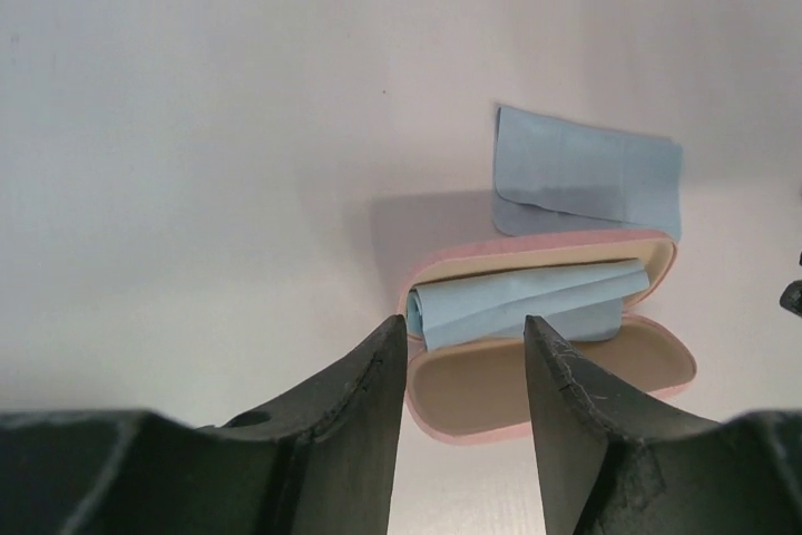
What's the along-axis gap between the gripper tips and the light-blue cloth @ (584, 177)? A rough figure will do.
about 16 cm
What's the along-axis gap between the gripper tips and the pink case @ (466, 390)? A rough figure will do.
about 2 cm
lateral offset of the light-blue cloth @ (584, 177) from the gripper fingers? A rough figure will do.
right: 7 cm
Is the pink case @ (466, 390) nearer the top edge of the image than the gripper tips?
no
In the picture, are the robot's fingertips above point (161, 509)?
yes
